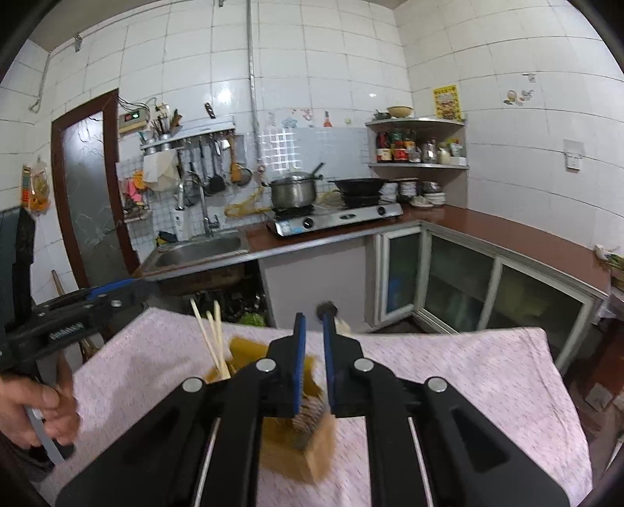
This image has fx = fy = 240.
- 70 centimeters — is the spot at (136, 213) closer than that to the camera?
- no
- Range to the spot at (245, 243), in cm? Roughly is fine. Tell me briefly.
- The camera is separated from the spot at (245, 243) by 112 centimeters.
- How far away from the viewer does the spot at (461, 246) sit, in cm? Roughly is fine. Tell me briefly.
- The distance from the camera to the spot at (461, 246) is 107 centimeters.
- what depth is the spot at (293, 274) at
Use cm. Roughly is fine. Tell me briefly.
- Measured from the camera, the spot at (293, 274) is 114 centimeters away.
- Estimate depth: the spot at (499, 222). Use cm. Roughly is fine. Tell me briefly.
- From the lens, the spot at (499, 222) is about 114 centimeters away.
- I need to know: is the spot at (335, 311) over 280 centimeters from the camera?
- no
